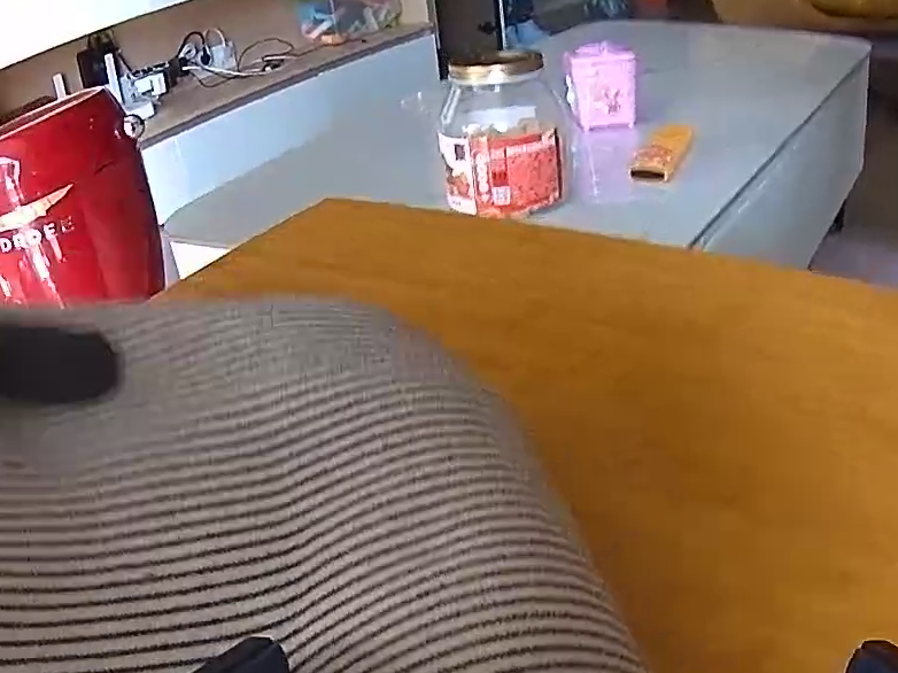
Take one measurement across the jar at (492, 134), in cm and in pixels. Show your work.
Actual span ≈ 11.5 cm
Edge pixels: (440, 138), (567, 129)
Span in the image = √((567 - 440)² + (138 - 129)²) = 127 px
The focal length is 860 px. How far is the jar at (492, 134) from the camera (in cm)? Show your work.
Depth = focal length · actual span / span in the image = 860 · 11.5 / 127 = 77.9 cm
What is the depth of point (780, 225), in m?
0.966
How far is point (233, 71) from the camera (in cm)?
227.1
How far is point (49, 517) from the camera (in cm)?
15.3
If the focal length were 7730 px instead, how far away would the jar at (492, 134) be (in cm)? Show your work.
Depth = focal length · actual span / span in the image = 7730 · 11.5 / 127 = 700.0 cm
